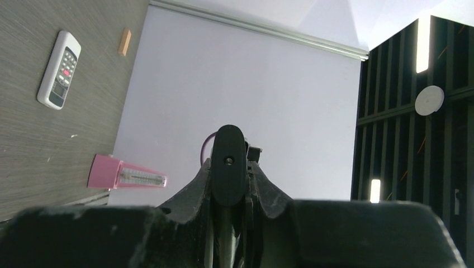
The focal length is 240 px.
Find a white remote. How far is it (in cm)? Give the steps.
Position in the image: (66, 50)
Edge pixels: (48, 107), (71, 34)
Size in pixels = √((71 - 48)² + (107 - 34)²) = 77 px
Real size ≈ 13.5 cm
Depth = focal length × real size / size in pixels = 240 × 13.5 / 77 = 42.1 cm
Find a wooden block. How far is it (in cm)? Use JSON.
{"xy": [127, 33], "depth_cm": 69.9}
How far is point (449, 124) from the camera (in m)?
1.70
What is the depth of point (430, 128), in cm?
183.0
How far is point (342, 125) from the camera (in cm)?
100.8
